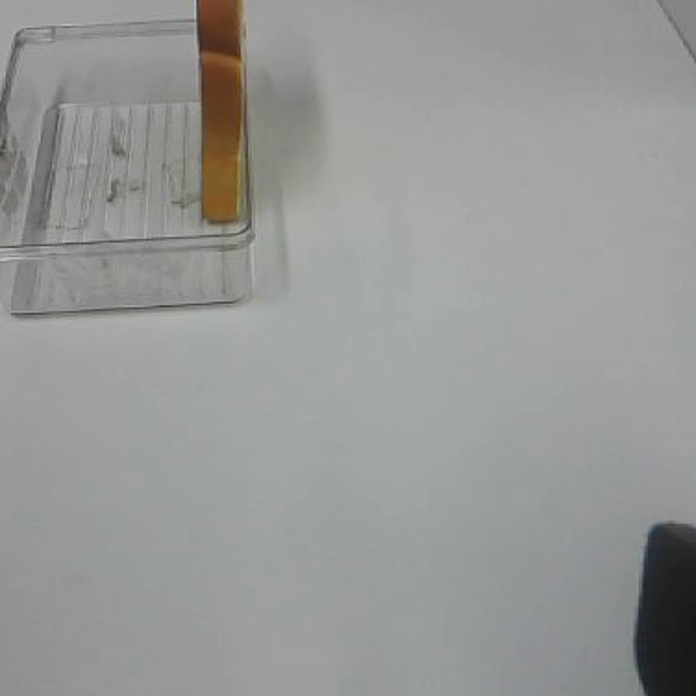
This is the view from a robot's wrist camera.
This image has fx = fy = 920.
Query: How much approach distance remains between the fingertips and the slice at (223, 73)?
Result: 0.343 metres
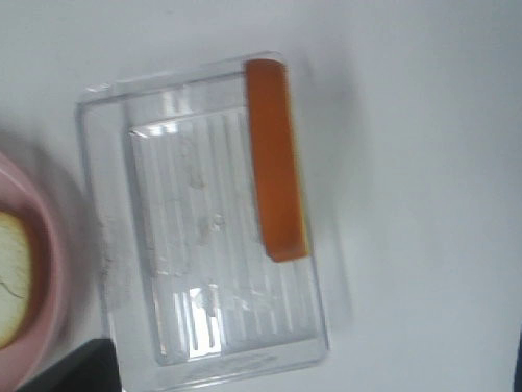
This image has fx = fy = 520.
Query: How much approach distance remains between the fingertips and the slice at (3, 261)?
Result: 0.220 metres
